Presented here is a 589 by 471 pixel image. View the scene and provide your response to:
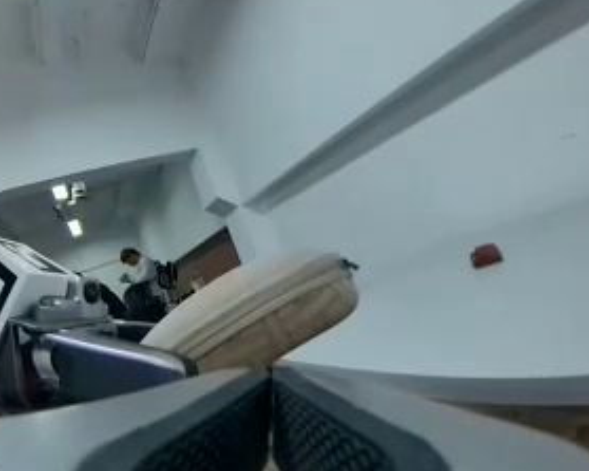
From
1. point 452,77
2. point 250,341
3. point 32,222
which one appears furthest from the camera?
point 32,222

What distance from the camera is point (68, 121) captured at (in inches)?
80.41

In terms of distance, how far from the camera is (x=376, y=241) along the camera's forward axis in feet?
6.114

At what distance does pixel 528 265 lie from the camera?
71.9 centimetres

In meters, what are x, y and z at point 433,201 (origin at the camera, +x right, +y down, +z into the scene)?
(0.684, -0.158, 1.499)

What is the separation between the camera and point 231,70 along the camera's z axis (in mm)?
2152

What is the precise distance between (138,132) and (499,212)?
2522mm

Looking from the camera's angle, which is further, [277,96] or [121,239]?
[121,239]

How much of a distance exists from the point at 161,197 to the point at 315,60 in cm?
370.9

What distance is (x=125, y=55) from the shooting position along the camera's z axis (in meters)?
2.345

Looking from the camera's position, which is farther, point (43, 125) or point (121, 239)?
point (121, 239)

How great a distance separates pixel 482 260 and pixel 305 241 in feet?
5.219

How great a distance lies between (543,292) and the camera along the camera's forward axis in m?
0.554

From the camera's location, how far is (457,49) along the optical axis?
3.456 feet

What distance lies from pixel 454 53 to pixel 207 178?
2071 millimetres

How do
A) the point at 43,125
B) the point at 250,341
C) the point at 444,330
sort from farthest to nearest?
the point at 43,125 → the point at 444,330 → the point at 250,341

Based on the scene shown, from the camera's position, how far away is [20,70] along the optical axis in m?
1.838

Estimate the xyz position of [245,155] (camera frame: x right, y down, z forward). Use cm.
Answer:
(-37.2, -61.6, 237.5)

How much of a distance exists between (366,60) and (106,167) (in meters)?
2.025

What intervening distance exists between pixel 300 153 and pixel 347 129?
37.6cm

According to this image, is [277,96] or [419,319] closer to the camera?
[419,319]

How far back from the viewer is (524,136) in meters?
1.086

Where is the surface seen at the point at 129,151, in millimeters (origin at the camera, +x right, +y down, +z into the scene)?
(-1302, -656, 2275)
